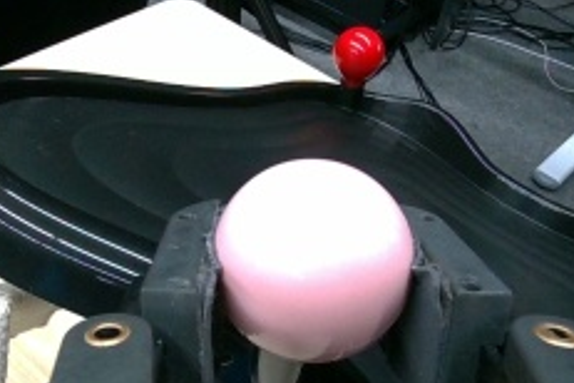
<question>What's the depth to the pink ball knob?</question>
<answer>75 millimetres</answer>
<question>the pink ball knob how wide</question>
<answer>29 millimetres</answer>
